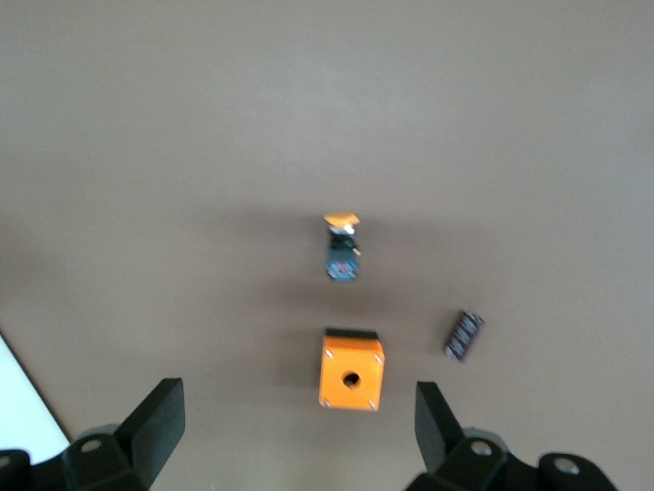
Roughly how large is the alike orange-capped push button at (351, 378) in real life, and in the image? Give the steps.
Actual size ≈ 9.8 cm
Opposite edges: (349, 409), (355, 330)
Apparent size = sqrt((355 - 349)^2 + (409 - 330)^2) = 79 px
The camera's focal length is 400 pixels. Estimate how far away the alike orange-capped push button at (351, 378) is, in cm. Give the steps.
Distance from the camera = focal length * actual size / apparent size = 400 * 9.8 / 79 = 49.6 cm
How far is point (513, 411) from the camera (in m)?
0.562
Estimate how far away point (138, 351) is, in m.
0.544
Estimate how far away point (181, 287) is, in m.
0.521
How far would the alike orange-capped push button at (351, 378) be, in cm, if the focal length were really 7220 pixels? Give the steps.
Distance from the camera = focal length * actual size / apparent size = 7220 * 9.8 / 79 = 895.6 cm
